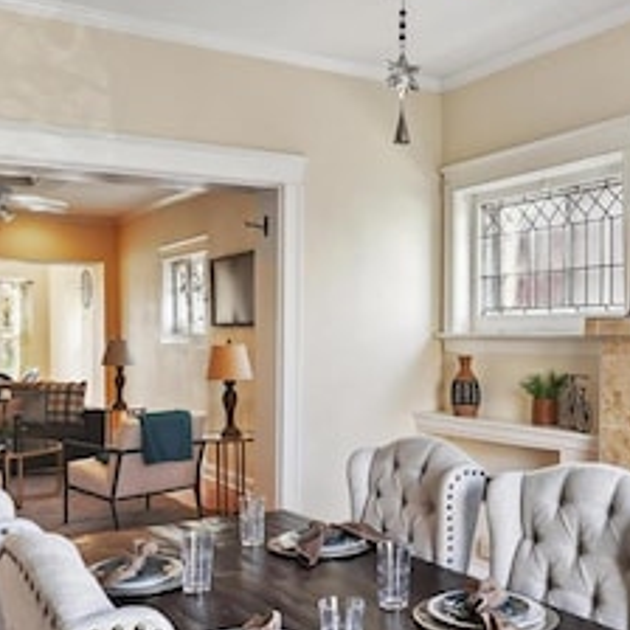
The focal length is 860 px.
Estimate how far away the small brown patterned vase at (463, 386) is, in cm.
465.2
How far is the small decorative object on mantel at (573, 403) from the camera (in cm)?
408.2
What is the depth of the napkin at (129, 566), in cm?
217.8
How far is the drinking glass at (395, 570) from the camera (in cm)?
193.8
